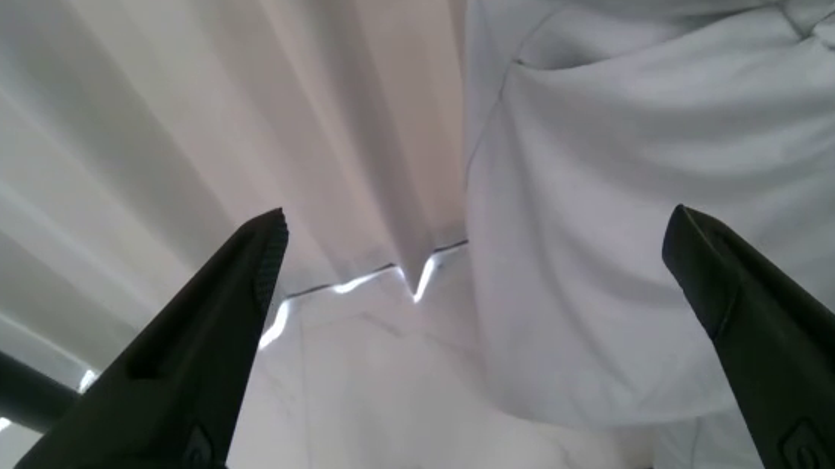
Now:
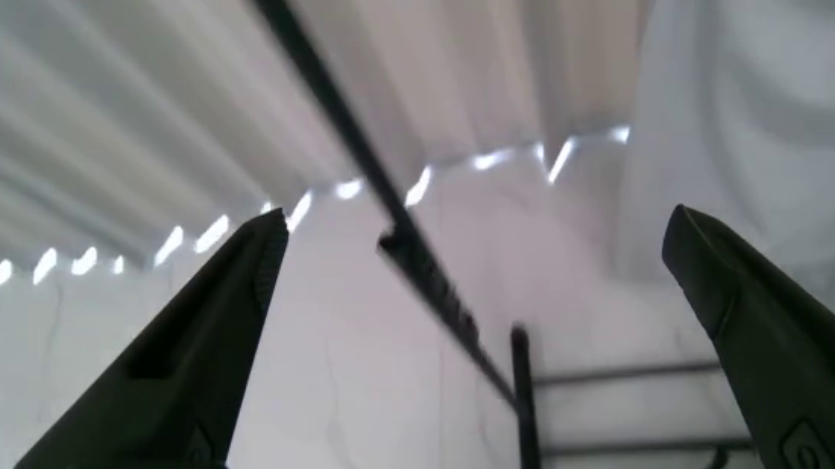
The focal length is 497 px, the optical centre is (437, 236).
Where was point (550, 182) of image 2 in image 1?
[416, 305]
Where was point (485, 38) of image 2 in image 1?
[326, 169]
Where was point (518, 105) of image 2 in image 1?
[372, 230]
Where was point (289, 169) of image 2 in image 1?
[115, 322]
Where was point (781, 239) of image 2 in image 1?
[641, 392]
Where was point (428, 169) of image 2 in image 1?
[286, 304]
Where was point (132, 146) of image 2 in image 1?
out of view
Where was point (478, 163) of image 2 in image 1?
[339, 290]
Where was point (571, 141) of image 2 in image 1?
[433, 259]
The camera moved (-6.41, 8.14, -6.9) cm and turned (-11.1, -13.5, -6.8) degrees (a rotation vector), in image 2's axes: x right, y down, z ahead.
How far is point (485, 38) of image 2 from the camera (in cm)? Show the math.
Same point in image 1: (326, 169)
Lens distortion: small
Corrected for the turn = (326, 169) rotated by (11.1, 13.5, 6.8) degrees = (457, 63)
Shift in x = 457 - 485 = -28 px
Pixels from centre = 457 - 437 = 20 px
Depth = (focal length · move right - pixels from centre · move ahead) / shift = (497 · (-6.41) - 20 · (-6.9)) / (-28) = (-3185.77 - (-138)) / (-28) = -3047.77 / (-28) = 108.8 cm
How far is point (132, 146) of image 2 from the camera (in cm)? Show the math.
Same point in image 1: out of view, so can't triangulate
Estimated depth ≈ 125.8 cm
